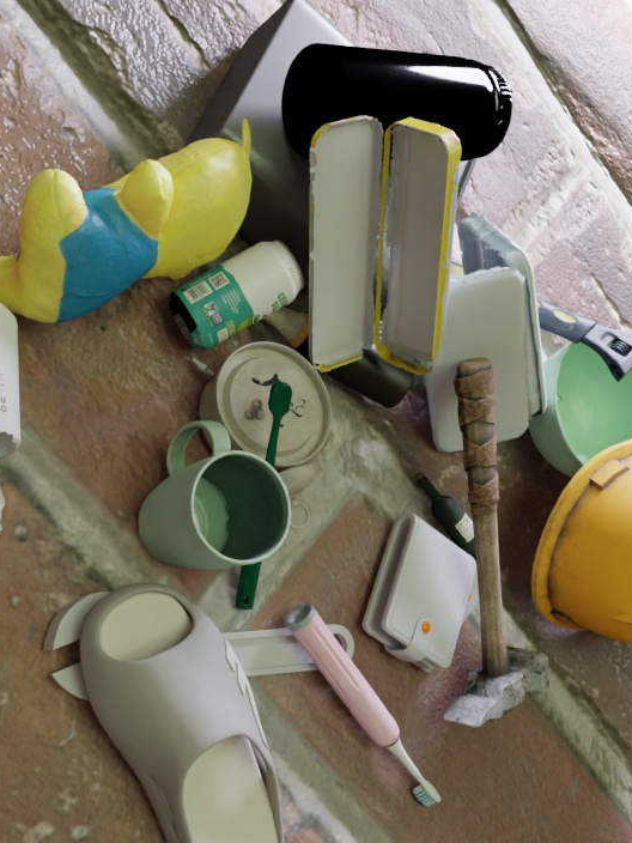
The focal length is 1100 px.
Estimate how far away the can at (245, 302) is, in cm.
88.1
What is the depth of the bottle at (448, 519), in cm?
100.7
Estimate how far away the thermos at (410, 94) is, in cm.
89.6
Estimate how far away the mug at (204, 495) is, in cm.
82.0
